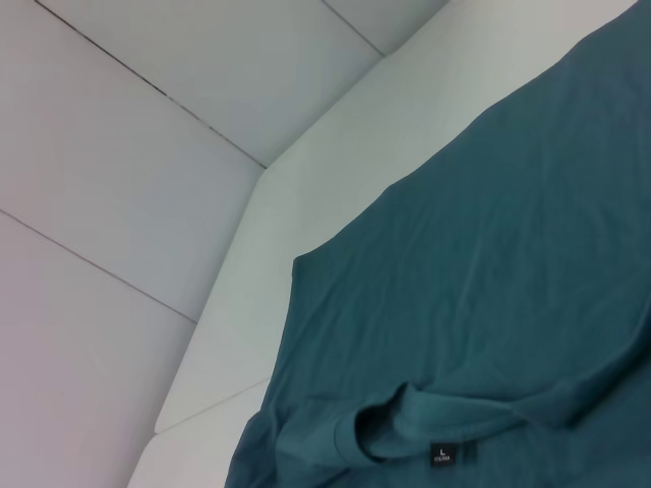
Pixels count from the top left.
further back: pixel (557, 413) or pixel (294, 16) ... pixel (294, 16)
distance between pixel (294, 16) and pixel (557, 413) (m) ... 0.78
pixel (142, 423) observed depth (m) ... 0.92
deeper object, pixel (303, 386) vs pixel (95, 255) ... pixel (95, 255)
line length pixel (95, 255) to pixel (142, 423) (m) ... 0.27
sensor-to-pixel (25, 189) distance (m) ... 0.94
